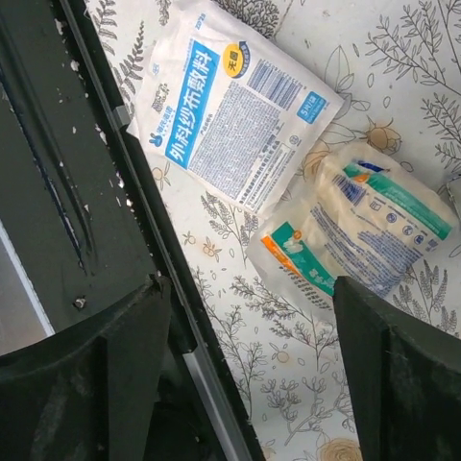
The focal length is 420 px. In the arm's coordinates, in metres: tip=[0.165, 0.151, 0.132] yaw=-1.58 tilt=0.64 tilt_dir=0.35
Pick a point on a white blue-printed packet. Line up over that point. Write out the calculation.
White blue-printed packet: pixel (233, 108)
Where the gripper would land: (299, 217)
Offset right in the picture: about -0.041 m
Offset up in the picture: about 0.064 m
Picture right, in the arm's axes = (cos(yaw), sin(yaw)) = (cos(-1.58), sin(-1.58)) = (-0.009, -1.000)
Picture up, in the arm's axes = (-sin(yaw), cos(yaw)) = (1.000, -0.009)
Move = offset right * picture right + offset up * picture up = -0.041 * (-0.009, -1.000) + 0.064 * (1.000, -0.009) = (0.064, 0.040) m
New position = tip + move = (0.165, 0.151) + (0.064, 0.040) = (0.229, 0.191) m
Distance to move = sqrt(0.064^2 + 0.040^2) = 0.075 m
Already lined up (within 0.02 m)? 0.075 >= 0.02, so no
